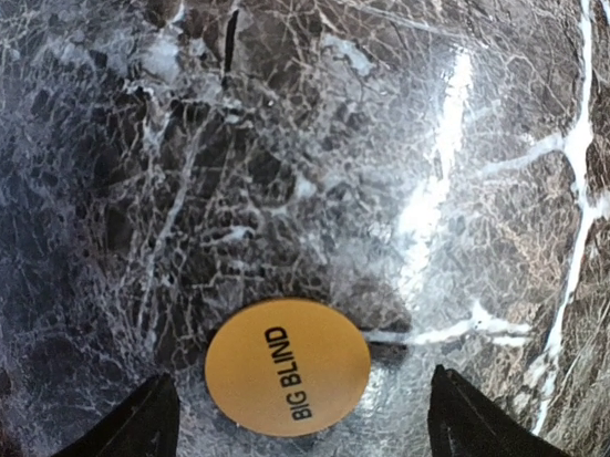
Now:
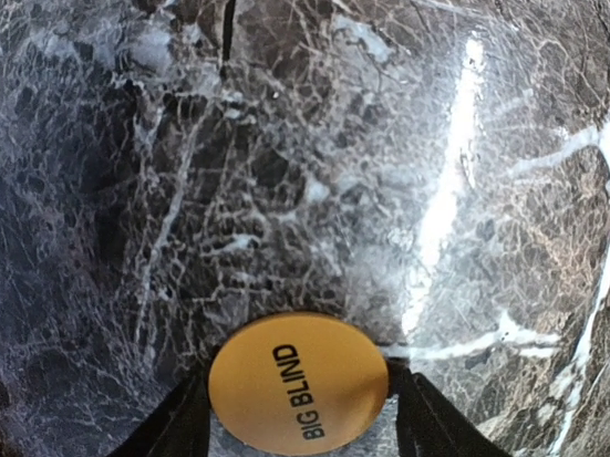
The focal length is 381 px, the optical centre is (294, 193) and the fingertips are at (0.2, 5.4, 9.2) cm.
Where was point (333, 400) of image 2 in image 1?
[320, 381]
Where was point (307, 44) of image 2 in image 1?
[298, 59]
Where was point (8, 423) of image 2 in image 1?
[8, 411]
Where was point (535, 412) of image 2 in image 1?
[510, 399]
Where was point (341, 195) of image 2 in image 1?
[327, 192]
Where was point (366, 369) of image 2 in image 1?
[350, 351]
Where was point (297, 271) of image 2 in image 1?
[287, 260]
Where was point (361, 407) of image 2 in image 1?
[346, 389]
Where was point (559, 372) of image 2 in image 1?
[532, 361]
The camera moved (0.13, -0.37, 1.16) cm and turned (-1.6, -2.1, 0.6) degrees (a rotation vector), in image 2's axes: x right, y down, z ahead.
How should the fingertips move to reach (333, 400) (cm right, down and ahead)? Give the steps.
Match in image 1: (320, 381)
Lens distortion: too large to triangulate
Depth by eye ≈ 9.2 cm
Right of the camera ≈ 1.0 cm
Down from the camera ≈ 5.5 cm
Offset = (right, down, depth) - fingertips = (1.0, 5.5, 9.2) - (0.2, 5.4, 9.2) = (0.8, 0.1, 0.0) cm
Between the fingers? yes
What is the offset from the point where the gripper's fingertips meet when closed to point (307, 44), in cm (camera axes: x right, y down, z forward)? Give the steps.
Match in image 1: (298, 59)
Lens distortion: small
Corrected for the turn = (298, 59) rotated by (1.6, 2.1, -0.6) degrees = (311, 47)
Shift in x = 311 - 307 = 4 px, too small to triangulate
Depth by eye ≈ 8.2 cm
Right of the camera ≈ 0.3 cm
Down from the camera ≈ -3.4 cm
Offset = (right, down, depth) - fingertips = (0.3, -3.4, 8.2) - (0.2, 5.4, 9.2) = (0.1, -8.8, -1.0) cm
Between the fingers? no
